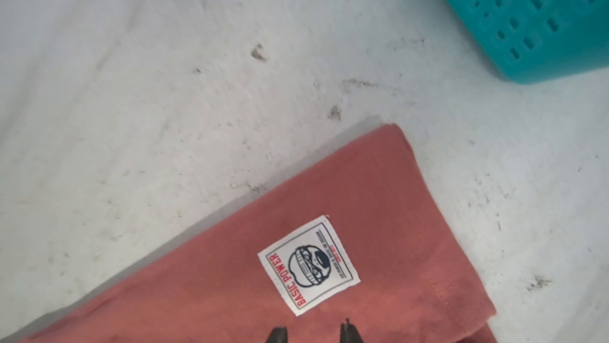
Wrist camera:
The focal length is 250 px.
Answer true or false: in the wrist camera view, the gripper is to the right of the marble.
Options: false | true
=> true
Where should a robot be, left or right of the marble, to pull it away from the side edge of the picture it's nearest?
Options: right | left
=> right
